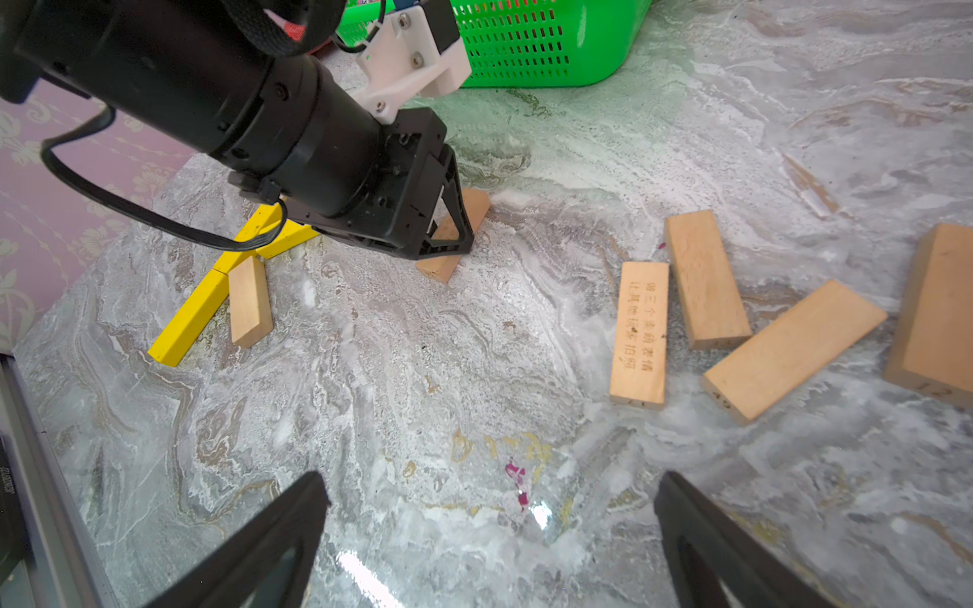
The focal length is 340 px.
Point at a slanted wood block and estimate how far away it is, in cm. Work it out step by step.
Location: (643, 294)
Opposite edges: (636, 405), (642, 261)
Size in pixels = √((642 − 636)² + (405 − 261)²) = 144 px
True size ≈ 7.7 cm
Distance = focal length × true size ÷ size in pixels = 340 × 7.7 ÷ 144 = 18.2 cm
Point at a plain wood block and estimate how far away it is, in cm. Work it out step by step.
Location: (832, 317)
Opposite edges: (719, 403), (861, 297)
Size in pixels = √((861 − 719)² + (403 − 297)²) = 177 px
True size ≈ 7.7 cm
Distance = focal length × true size ÷ size in pixels = 340 × 7.7 ÷ 177 = 14.8 cm
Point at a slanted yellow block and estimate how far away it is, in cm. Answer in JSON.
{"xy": [170, 347], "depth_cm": 31.6}
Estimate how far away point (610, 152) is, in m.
0.263
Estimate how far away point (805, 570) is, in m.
0.132
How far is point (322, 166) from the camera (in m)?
0.151
